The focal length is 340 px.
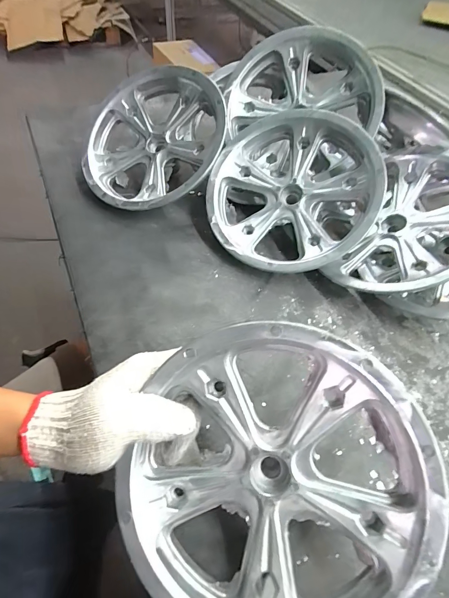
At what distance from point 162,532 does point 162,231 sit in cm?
34.4

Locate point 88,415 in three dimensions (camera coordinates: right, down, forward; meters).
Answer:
(-0.092, 0.079, 0.229)

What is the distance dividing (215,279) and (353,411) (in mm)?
231

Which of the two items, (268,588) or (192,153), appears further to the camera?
(192,153)

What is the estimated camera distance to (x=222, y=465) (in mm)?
257

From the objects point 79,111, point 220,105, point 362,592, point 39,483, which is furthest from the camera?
point 79,111

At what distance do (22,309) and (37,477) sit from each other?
131.4cm

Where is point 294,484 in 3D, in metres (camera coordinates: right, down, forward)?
(0.050, 0.134, 0.245)

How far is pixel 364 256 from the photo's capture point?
425mm

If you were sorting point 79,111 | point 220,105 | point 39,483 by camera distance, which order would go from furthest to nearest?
point 79,111 → point 220,105 → point 39,483

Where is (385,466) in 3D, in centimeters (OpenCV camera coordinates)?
(14.7, 15.4, 31.1)

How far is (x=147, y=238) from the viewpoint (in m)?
0.46

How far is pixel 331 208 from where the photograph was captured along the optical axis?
1.536ft

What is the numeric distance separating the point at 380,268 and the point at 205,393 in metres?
0.29

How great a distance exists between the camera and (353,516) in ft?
0.78

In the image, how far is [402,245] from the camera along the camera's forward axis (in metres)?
0.40

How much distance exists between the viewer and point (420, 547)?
0.702ft

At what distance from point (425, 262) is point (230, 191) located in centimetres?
26.7

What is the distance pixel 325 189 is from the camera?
428mm

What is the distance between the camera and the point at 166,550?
0.808 feet

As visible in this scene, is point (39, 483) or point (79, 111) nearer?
point (39, 483)

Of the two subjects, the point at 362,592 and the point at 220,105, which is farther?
the point at 220,105

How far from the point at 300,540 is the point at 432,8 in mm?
1506
